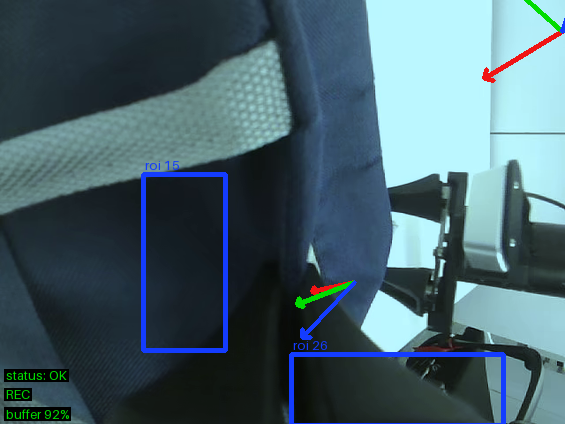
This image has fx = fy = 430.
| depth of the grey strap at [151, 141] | 0.102 metres. |
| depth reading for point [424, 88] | 0.593 metres. |
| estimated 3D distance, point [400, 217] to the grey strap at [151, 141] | 0.514 metres. |
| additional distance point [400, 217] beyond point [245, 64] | 0.480 metres. |
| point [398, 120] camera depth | 0.556 metres. |
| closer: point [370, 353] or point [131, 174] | Point [370, 353]. |
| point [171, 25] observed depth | 0.106 metres. |
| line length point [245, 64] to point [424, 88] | 0.546 metres. |
